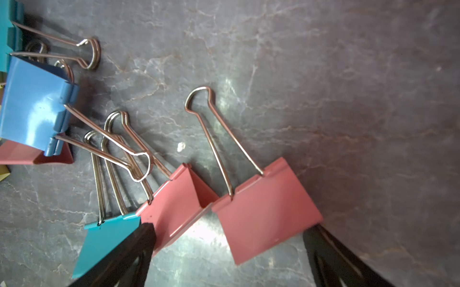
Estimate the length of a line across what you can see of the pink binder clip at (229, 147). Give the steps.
Physical size: about 9.9 cm
Opposite edges: (198, 87), (280, 242)
Size in the image = sqrt((280 - 198)^2 + (242 - 87)^2) = 175 px
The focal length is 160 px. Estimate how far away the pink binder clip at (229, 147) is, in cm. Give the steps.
Distance = focal length * physical size / size in the image = 160 * 9.9 / 175 = 9.1 cm
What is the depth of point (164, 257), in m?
0.125
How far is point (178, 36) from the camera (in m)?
0.112
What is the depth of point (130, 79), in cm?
12.2
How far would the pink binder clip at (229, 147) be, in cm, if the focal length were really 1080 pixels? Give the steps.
Distance = focal length * physical size / size in the image = 1080 * 9.9 / 175 = 61.1 cm
